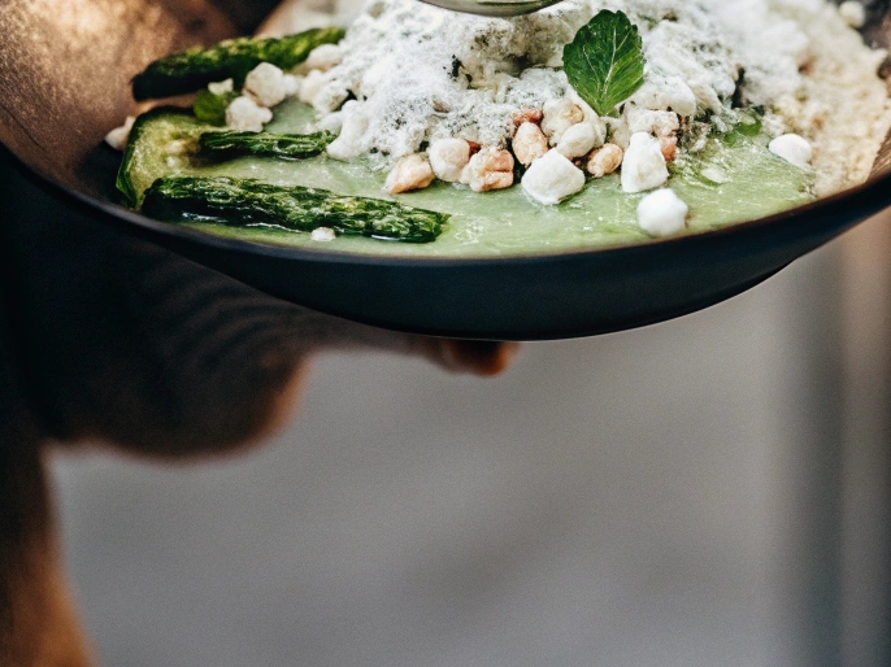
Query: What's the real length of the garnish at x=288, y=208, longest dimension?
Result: Best guess, 5.8 cm.
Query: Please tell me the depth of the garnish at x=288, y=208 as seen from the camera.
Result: It's about 35.5 cm away.
